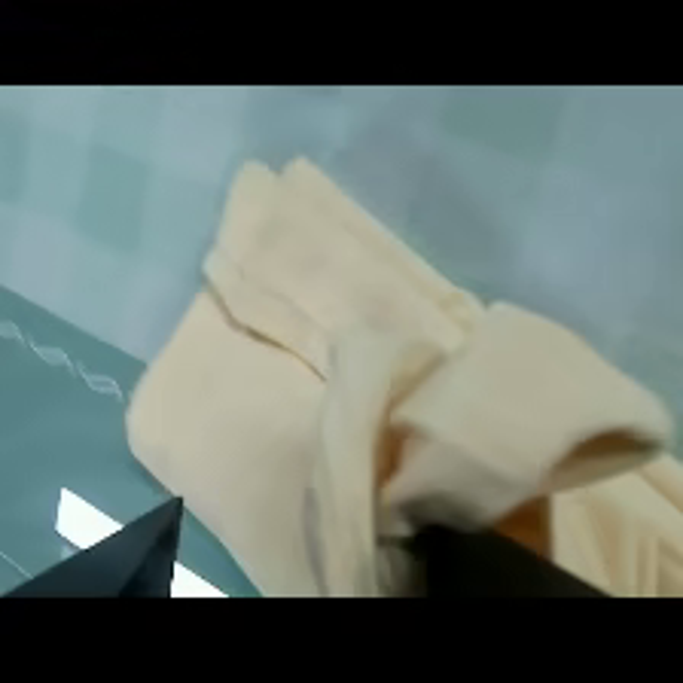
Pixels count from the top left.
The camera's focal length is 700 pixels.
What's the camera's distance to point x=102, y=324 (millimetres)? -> 348
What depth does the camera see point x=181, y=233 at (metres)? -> 0.316
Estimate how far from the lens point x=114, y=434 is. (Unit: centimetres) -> 35.2
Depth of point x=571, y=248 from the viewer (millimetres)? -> 230
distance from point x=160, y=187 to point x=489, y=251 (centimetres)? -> 15.6
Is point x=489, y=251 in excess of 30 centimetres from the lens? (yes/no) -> No
